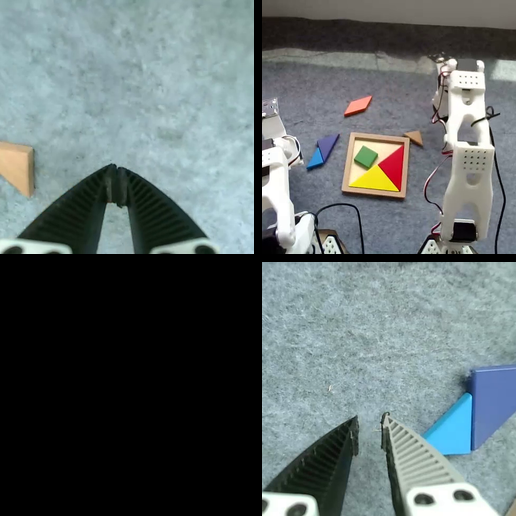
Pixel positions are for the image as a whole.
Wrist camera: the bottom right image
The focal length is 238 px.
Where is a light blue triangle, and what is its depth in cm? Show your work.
Position in the image: (450, 432)
Edges: (445, 413), (470, 440)
Apparent size = √((470 - 445)² + (440 - 413)²) = 37 px
Physical size ≈ 2.0 cm
Distance from the camera = focal length × physical size / apparent size = 238 × 2.0 / 37 = 12.9 cm
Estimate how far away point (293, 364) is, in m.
0.135
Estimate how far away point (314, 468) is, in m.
0.093
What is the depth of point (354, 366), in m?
0.135
